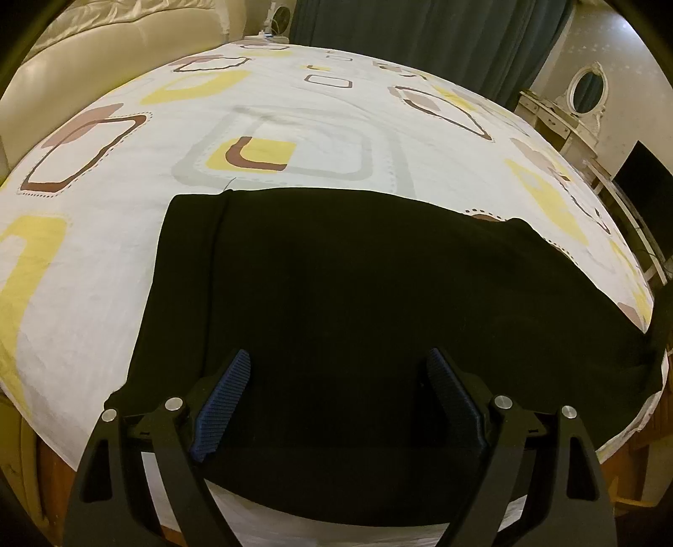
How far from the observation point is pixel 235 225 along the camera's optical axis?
14.4 cm

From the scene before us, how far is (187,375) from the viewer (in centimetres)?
10.1

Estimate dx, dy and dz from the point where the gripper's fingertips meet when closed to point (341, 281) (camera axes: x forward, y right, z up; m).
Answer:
(0.008, 0.002, 0.035)

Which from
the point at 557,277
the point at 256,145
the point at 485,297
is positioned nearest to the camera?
the point at 485,297

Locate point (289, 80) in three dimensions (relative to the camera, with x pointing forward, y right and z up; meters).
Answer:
(0.431, -0.109, 0.442)

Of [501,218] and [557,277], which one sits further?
[501,218]

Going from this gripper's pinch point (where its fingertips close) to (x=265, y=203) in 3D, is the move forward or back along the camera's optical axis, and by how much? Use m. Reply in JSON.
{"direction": "forward", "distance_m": 0.028}

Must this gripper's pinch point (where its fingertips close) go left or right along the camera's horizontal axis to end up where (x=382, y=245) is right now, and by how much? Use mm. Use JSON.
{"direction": "right", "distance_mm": 27}

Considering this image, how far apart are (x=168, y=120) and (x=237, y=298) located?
0.352 metres

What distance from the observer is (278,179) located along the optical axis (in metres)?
0.217

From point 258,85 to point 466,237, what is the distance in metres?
0.490

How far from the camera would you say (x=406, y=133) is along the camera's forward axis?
33.9 cm

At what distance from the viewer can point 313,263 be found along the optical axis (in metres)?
0.141

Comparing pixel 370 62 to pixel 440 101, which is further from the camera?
pixel 370 62

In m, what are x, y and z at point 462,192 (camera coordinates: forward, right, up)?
(0.270, 0.148, 0.107)

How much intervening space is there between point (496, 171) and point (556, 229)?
14.1 centimetres

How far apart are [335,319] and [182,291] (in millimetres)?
85

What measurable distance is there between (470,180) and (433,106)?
38.1 centimetres

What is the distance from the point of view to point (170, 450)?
1.79 inches

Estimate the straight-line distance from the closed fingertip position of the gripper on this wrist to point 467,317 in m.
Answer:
0.083

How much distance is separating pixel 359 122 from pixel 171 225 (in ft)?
1.007

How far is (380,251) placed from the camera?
6.09 inches

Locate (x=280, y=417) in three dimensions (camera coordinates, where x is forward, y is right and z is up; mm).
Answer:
(102, -26, -60)

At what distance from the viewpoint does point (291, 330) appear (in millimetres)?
123

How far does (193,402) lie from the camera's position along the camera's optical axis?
0.069 m

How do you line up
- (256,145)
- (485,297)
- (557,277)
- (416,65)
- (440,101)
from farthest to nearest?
(416,65), (440,101), (256,145), (557,277), (485,297)
